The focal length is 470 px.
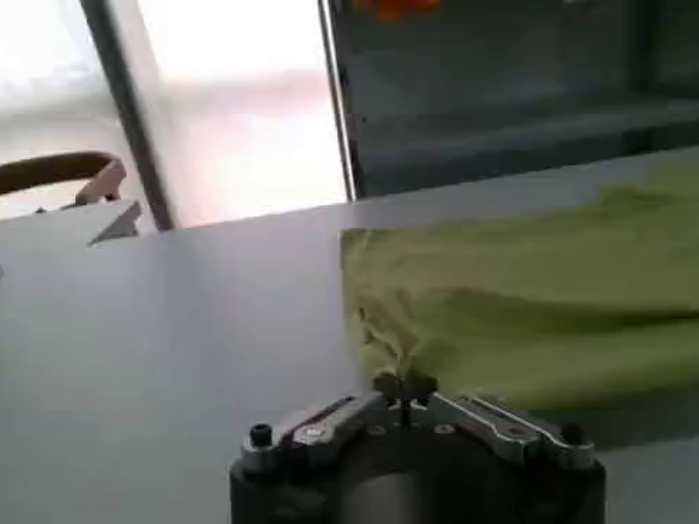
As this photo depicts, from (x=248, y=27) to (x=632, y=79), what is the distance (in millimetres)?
1219

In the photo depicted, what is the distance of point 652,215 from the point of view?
421mm

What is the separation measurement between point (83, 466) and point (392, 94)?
1341mm

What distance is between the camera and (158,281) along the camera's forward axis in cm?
45.6

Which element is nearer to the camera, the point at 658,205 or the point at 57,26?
the point at 658,205

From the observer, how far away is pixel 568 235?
404 mm

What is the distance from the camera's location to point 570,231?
1.355 ft

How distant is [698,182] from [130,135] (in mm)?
1655

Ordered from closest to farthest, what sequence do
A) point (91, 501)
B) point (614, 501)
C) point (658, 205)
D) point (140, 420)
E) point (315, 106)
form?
point (614, 501) < point (91, 501) < point (140, 420) < point (658, 205) < point (315, 106)

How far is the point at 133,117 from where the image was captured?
1624 mm

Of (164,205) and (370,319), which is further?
(164,205)

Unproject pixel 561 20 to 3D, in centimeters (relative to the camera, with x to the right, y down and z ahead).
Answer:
(62.4, -70.9, 135.0)

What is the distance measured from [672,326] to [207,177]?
164.8 centimetres

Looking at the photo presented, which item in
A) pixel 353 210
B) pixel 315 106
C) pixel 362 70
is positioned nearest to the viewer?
pixel 353 210

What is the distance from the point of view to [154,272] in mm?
480

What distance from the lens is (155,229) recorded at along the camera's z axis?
1787 millimetres

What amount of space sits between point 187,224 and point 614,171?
5.077 ft

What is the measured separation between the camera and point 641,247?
1.207 feet

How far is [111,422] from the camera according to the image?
0.280 metres

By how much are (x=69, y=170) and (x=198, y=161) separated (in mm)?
414

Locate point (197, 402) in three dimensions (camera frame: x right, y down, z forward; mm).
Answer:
(-91, 84, 283)

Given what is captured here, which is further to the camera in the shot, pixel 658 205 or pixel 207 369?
pixel 658 205

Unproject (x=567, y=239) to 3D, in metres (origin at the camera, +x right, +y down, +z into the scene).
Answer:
(0.190, -0.019, 0.399)
